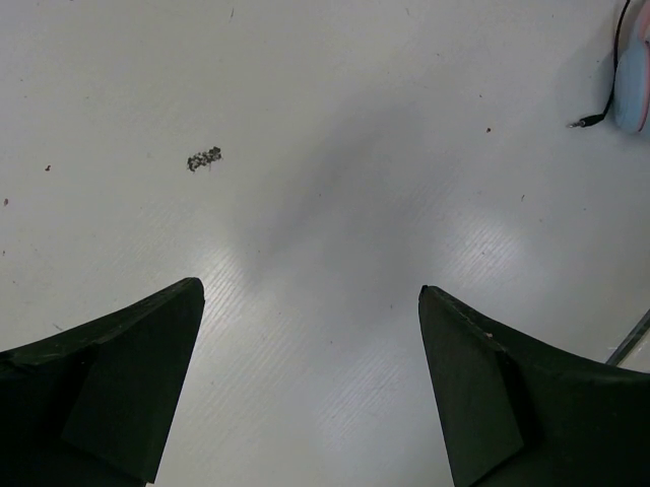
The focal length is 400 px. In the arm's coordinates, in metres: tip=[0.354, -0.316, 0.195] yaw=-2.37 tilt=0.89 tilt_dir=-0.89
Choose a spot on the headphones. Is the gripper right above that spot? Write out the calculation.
Headphones: pixel (631, 90)
Going straight down, the gripper lands at: (293, 268)
Offset right in the picture ~ 0.275 m
Offset up in the picture ~ 0.149 m
Picture right, in the arm's axes = (cos(yaw), sin(yaw)) = (cos(-2.37), sin(-2.37)) = (-0.717, -0.697)
Picture up, in the arm's axes = (-sin(yaw), cos(yaw)) = (0.697, -0.717)
Move = offset right * picture right + offset up * picture up = 0.275 * (-0.717, -0.697) + 0.149 * (0.697, -0.717) = (-0.093, -0.299) m
Goal = tip + move = (0.354, -0.316) + (-0.093, -0.299) = (0.261, -0.615) m
Length of the move = sqrt((-0.093)**2 + (-0.299)**2) = 0.313 m
Lined up (within 0.02 m)? 0.313 >= 0.02, so no
